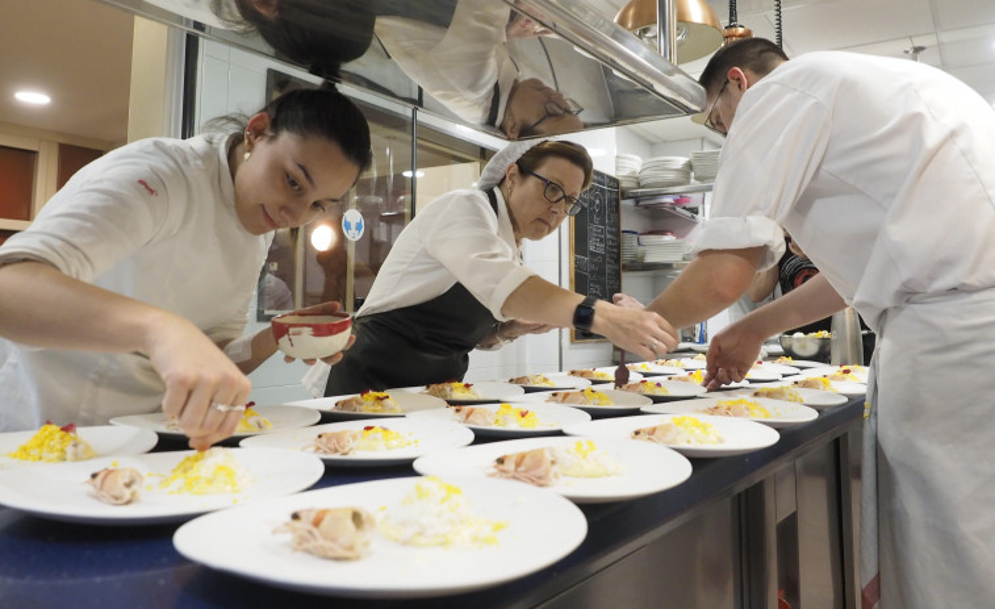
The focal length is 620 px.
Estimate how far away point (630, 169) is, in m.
6.043
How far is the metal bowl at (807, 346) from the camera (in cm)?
339.5
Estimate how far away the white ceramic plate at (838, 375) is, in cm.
260.5
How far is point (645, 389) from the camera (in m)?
2.004
